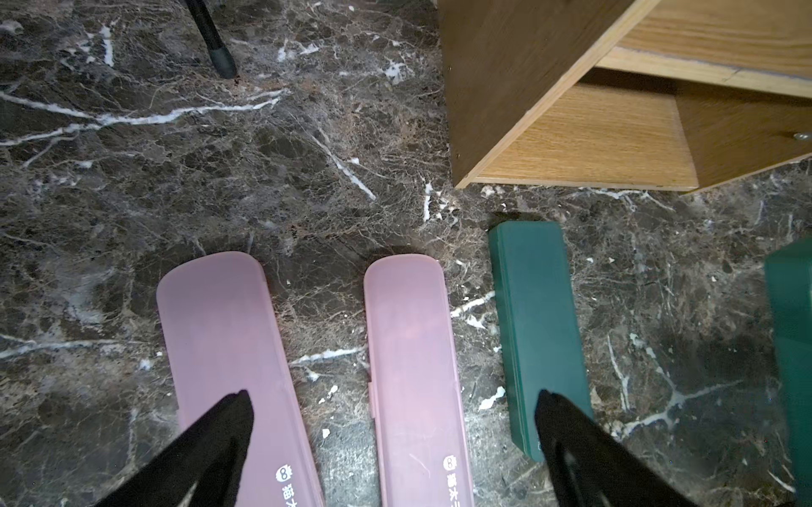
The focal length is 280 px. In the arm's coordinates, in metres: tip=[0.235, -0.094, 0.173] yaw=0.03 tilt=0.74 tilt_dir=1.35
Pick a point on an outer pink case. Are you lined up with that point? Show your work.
Outer pink case: pixel (415, 402)
Spot straight below the gripper: (359, 353)
Offset right in the picture ≈ 0.046 m
Offset up in the picture ≈ -0.034 m
Picture right, in the arm's axes = (cos(yaw), sin(yaw)) = (cos(0.03), sin(0.03)) = (1.000, 0.030)
Picture up, in the arm's axes = (-sin(yaw), cos(yaw)) = (-0.030, 1.000)
Move = offset right × picture right + offset up × picture up = 0.046 × (1.000, 0.030) + (-0.034) × (-0.030, 1.000) = (0.047, -0.033) m
New position = tip + move = (0.235, -0.094) + (0.047, -0.033) = (0.282, -0.127) m
Length of the move = √(0.047² + (-0.033)²) = 0.057 m
Lined up (within 0.02 m)? 0.057 ≥ 0.02, so no
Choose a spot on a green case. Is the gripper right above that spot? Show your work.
Green case: pixel (542, 354)
Spot straight below the gripper: (359, 353)
Offset right in the picture ≈ 0.161 m
Offset up in the picture ≈ -0.002 m
Picture right, in the arm's axes = (cos(yaw), sin(yaw)) = (cos(0.03), sin(0.03)) = (1.000, 0.030)
Picture up, in the arm's axes = (-sin(yaw), cos(yaw)) = (-0.030, 1.000)
Move = offset right × picture right + offset up × picture up = 0.161 × (1.000, 0.030) + (-0.002) × (-0.030, 1.000) = (0.161, 0.003) m
New position = tip + move = (0.235, -0.094) + (0.161, 0.003) = (0.396, -0.091) m
Length of the move = √(0.161² + 0.003²) = 0.161 m
Lined up (within 0.02 m)? 0.161 ≥ 0.02, so no
